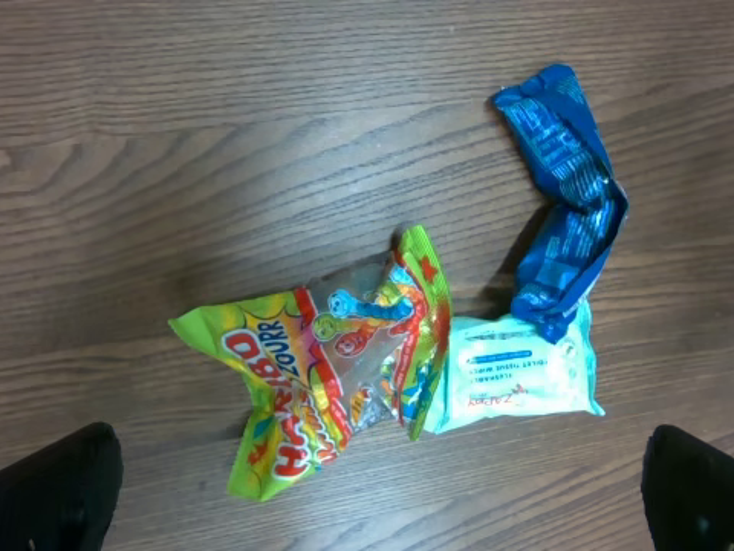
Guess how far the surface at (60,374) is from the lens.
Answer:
Measured from the camera, the surface at (60,374) is 12.2 inches away.
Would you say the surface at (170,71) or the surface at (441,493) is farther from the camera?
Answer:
For the surface at (170,71) versus the surface at (441,493), the deeper object is the surface at (441,493).
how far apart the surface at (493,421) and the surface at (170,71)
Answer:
The straight-line distance between the surface at (493,421) and the surface at (170,71) is 12.7 inches.
